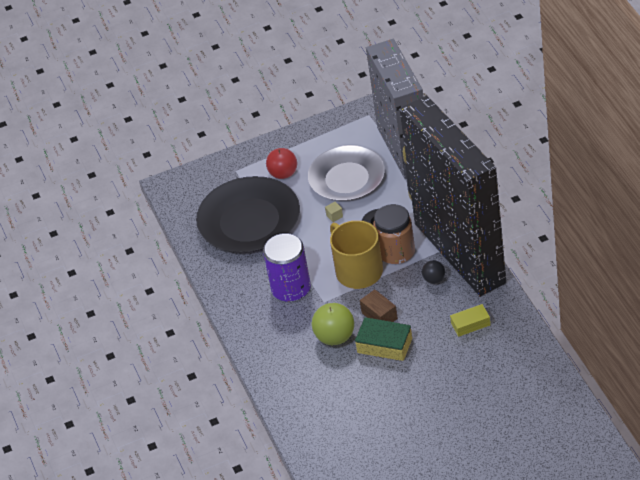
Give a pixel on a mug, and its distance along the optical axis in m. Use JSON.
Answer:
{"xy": [356, 254], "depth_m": 3.891}

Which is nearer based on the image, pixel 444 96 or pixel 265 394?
pixel 265 394

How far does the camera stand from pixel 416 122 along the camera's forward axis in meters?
3.80

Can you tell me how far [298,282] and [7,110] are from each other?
6.945 feet

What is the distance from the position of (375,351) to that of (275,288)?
235 millimetres

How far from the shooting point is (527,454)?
364.9cm

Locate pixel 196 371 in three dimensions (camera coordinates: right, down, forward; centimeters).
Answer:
(-29.1, 31.0, 511.2)

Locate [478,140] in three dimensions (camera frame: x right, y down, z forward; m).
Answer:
(0.404, -0.254, 5.530)

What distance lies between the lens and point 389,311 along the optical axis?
3862mm

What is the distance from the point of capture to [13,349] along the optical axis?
5.23m

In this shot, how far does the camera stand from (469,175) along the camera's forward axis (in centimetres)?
369.7

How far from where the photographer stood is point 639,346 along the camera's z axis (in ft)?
14.90

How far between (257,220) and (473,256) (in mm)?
475

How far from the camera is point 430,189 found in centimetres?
388.1

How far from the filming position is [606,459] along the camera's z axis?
11.881 ft

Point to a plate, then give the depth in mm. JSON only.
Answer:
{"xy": [346, 172], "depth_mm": 4160}

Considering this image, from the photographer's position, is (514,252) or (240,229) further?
(514,252)

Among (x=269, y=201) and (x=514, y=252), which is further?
(x=514, y=252)

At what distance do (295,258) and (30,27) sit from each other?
2396 millimetres
